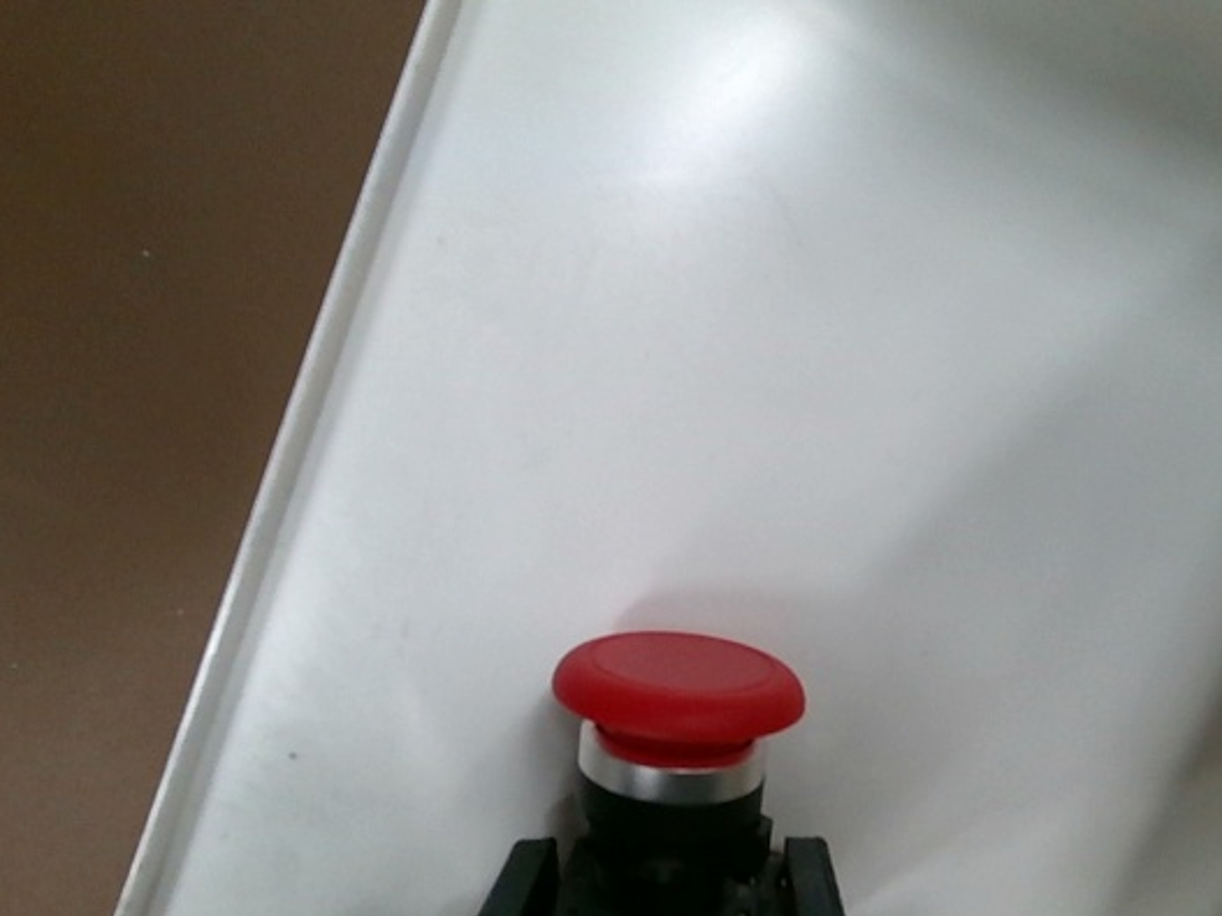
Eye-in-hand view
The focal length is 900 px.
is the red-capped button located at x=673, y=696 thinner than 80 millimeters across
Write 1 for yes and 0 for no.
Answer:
1
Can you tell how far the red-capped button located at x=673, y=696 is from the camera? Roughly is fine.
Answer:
Looks like 0.13 meters.
